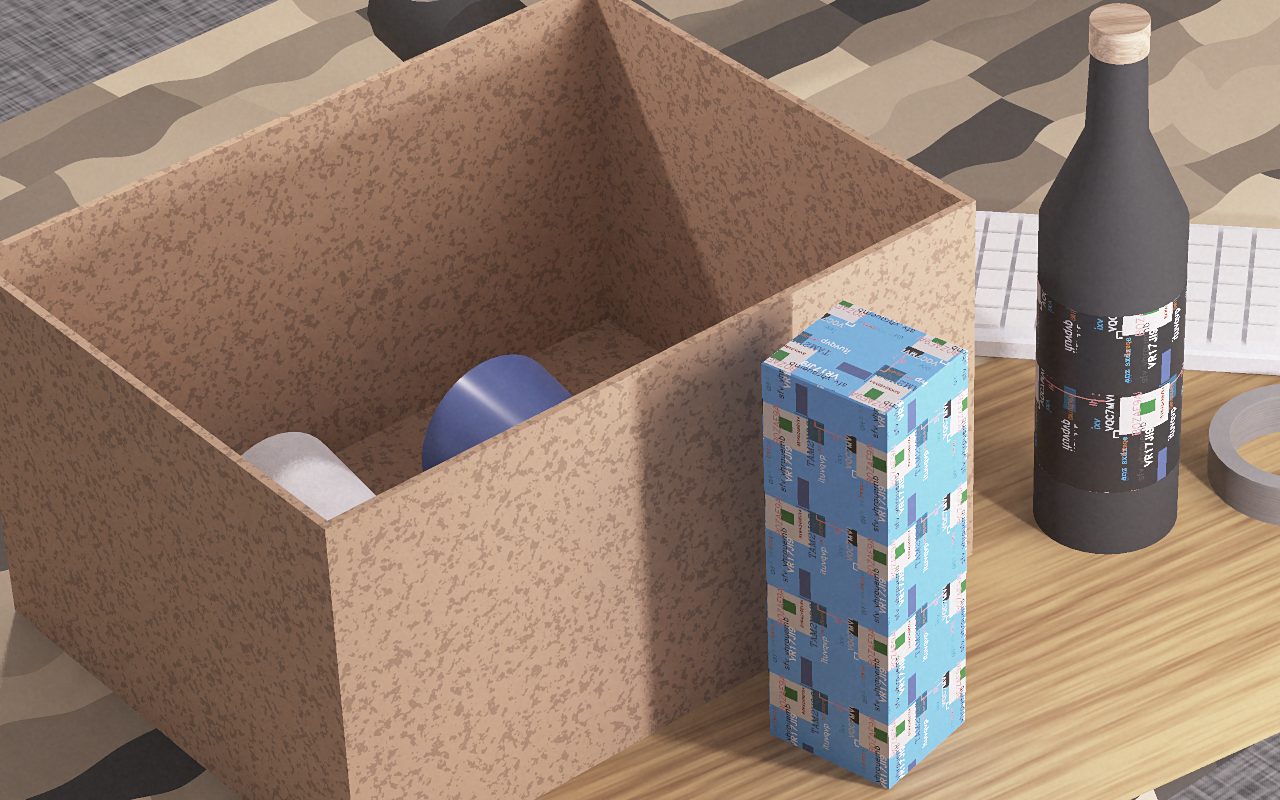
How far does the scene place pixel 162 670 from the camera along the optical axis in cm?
221.8

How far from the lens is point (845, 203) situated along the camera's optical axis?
90.52 inches

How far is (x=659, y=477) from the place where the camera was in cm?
215.2

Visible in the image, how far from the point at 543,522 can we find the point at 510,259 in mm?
372

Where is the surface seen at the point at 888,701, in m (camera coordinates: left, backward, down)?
(-0.120, -2.160, 0.145)

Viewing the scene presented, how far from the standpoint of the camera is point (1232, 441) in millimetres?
2401

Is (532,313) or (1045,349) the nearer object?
(1045,349)

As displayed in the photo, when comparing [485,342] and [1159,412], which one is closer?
[1159,412]

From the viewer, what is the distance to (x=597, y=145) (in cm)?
246.3

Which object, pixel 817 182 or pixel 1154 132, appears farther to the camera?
pixel 1154 132

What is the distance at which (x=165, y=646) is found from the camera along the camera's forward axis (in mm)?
2204

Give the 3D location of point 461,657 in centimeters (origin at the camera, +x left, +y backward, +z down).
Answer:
(8.4, -211.5, 12.1)

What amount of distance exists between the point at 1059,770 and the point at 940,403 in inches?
8.54

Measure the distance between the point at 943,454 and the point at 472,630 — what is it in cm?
23.7

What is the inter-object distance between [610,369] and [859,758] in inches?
14.65

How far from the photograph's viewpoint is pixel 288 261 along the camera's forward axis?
2.347m

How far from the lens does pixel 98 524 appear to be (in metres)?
2.208
